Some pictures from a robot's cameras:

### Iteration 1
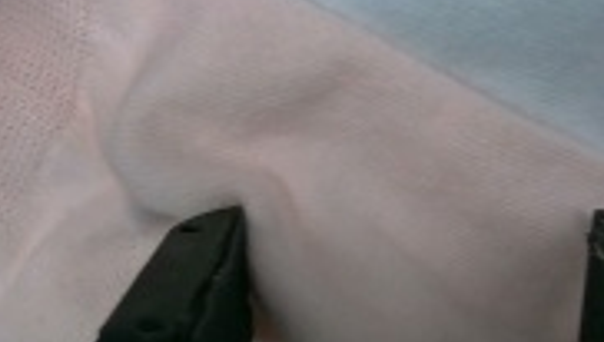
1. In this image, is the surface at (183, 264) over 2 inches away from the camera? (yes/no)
Yes.

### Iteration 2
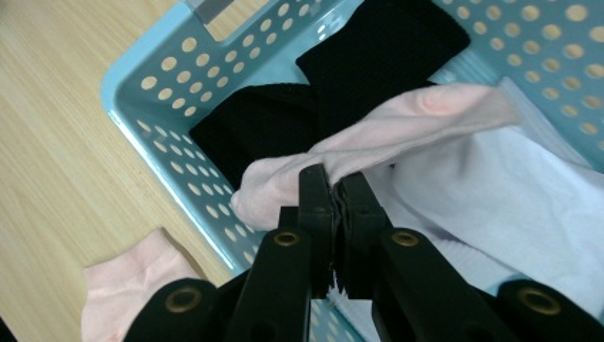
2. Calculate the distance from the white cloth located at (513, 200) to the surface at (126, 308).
10.5 inches.
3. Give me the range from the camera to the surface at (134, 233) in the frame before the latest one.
3.8 inches.
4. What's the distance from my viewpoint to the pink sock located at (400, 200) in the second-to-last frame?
3.5 inches.
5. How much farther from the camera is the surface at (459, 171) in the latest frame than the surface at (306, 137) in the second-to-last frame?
3.6 inches.
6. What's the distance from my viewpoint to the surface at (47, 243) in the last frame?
9.3 inches.
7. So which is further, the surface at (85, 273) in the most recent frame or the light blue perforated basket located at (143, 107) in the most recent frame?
The surface at (85, 273) in the most recent frame.
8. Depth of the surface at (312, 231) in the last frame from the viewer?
3.1 inches.
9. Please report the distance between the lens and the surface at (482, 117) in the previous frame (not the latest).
3.4 inches.
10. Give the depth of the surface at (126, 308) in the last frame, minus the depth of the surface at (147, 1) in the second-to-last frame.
4.7 inches.
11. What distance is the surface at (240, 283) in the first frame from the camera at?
3.6 inches.
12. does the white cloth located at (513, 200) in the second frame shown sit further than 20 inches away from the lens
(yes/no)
No.
